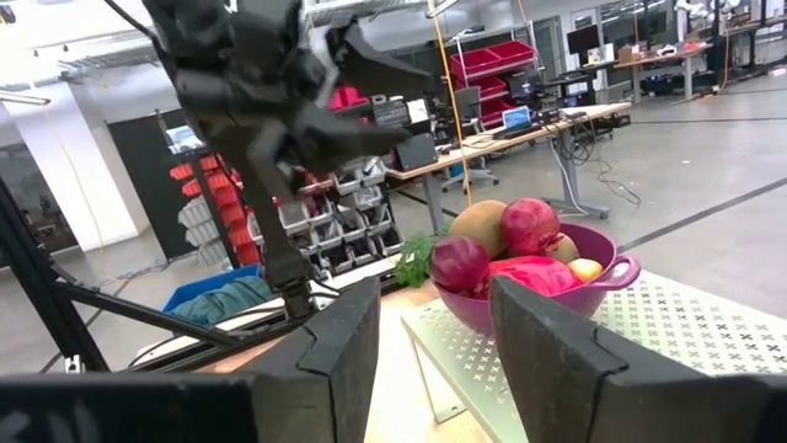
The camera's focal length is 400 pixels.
**relative position of the bowl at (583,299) wrt fingertips in gripper coords
(in cm) A rough figure will do. Leave out the unit. Positive means left and down and forward.**
[-12, +9, +14]

**How far should the hand move laterally to line up with the kiwi at (476,223), in cm? A rough figure will do. Leave out the unit. Positive means left.**
-6

**How far does the hand have to reach forward to get level with the kiwi at (476,223), in cm? A rough figure will do. Leave out the unit.**
24

